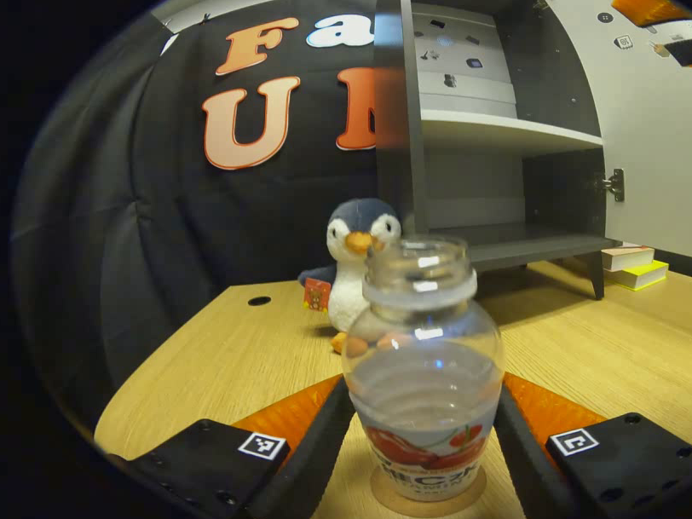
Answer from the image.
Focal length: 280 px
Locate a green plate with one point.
This photo doesn't show any green plate.

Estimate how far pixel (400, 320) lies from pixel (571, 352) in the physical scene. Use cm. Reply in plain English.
A string stretched from pixel (571, 352) to pixel (400, 320) would measure 32.6 centimeters.

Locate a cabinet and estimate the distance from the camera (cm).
(467, 115), 26.2 centimeters

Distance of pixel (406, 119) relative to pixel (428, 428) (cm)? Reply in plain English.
The 3D distance between pixel (428, 428) and pixel (406, 119) comes to 32.6 centimeters.

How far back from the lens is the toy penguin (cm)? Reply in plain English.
Measured from the camera, the toy penguin is 35.9 centimeters away.

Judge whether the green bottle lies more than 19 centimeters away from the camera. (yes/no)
I can't see the green bottle here.

